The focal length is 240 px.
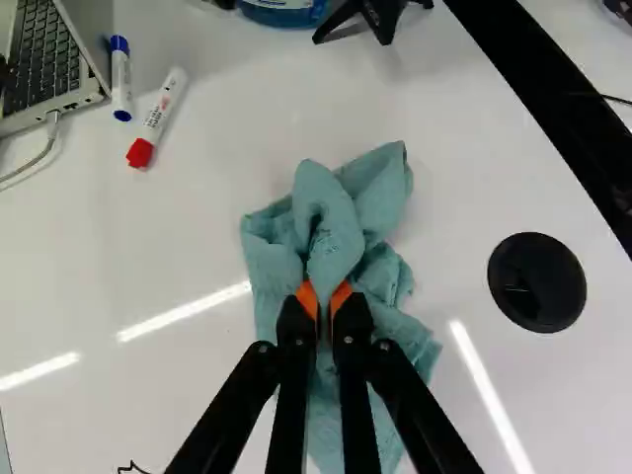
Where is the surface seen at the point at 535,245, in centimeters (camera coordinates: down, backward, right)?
(-0.1, -21.6, 19.7)

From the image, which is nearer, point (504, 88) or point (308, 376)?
point (308, 376)

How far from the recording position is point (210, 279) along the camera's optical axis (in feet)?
0.725

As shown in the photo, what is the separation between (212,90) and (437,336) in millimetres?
347

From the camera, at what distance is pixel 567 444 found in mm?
180

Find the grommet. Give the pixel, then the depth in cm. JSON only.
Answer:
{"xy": [537, 282], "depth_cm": 20.9}

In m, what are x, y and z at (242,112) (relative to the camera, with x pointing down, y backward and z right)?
(-0.148, -0.259, -0.090)

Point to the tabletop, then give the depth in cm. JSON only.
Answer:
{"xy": [109, 257], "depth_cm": 22.9}

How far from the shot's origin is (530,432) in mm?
184

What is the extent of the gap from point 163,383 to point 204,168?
206mm

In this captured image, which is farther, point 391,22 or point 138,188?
point 138,188

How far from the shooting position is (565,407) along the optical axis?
187 millimetres

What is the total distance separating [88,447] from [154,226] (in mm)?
201

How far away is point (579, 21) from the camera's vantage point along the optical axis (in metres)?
0.269

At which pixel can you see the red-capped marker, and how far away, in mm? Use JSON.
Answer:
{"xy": [156, 118], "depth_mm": 246}

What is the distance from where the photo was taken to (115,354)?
0.209 metres

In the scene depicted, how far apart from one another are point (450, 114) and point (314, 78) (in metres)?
0.155

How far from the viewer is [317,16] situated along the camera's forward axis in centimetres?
27.4

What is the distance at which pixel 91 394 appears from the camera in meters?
0.202
